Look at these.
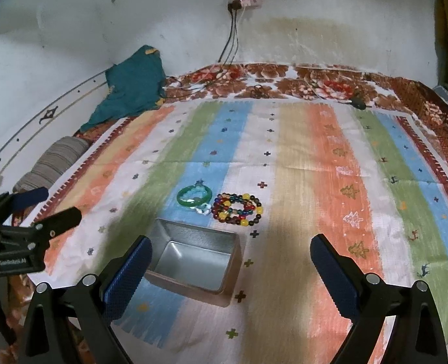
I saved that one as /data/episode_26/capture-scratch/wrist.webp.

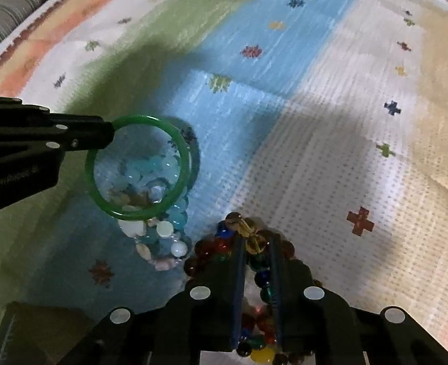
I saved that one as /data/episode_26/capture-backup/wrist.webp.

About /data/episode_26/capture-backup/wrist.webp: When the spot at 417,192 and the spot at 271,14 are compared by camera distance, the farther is the spot at 271,14.
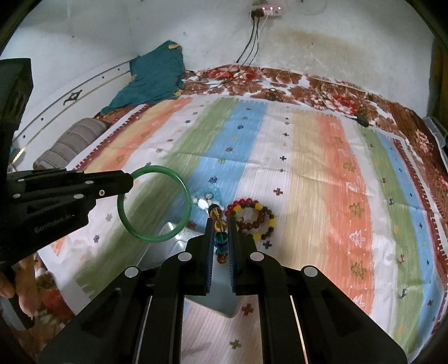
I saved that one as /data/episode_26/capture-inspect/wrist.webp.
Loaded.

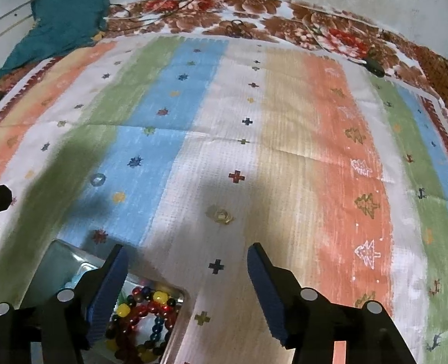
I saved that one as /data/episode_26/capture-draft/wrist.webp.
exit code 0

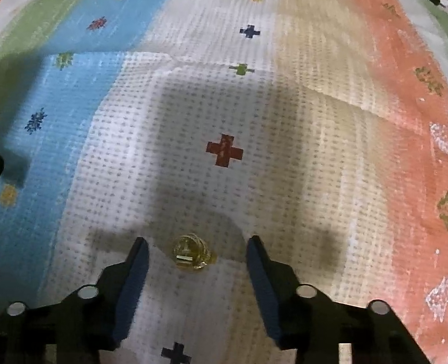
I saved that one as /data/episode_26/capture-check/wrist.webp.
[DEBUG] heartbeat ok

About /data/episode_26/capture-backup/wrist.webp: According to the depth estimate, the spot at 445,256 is 13.1 centimeters from the camera.
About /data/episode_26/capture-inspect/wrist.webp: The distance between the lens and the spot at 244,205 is 32.7 centimeters.
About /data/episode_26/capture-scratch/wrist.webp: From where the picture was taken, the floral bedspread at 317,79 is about 76.0 centimeters away.
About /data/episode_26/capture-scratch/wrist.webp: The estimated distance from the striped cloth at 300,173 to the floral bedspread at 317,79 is 62.5 centimeters.
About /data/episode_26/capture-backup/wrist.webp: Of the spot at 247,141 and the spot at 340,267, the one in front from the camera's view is the spot at 340,267.
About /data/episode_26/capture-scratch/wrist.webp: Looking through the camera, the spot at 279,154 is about 47.6 centimeters away.
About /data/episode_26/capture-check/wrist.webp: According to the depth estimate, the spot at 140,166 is 13.7 centimeters from the camera.
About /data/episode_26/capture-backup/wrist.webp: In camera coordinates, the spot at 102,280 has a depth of 16.3 centimeters.
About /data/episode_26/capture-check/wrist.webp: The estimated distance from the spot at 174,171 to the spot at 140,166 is 2.0 centimeters.
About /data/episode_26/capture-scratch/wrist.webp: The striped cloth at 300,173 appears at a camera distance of 41.4 centimeters.
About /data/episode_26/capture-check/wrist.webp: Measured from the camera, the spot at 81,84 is 15.6 centimeters away.
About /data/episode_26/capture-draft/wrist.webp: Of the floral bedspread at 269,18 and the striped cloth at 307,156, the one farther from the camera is the floral bedspread.
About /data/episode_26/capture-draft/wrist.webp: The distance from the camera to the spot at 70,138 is 33.7 centimeters.
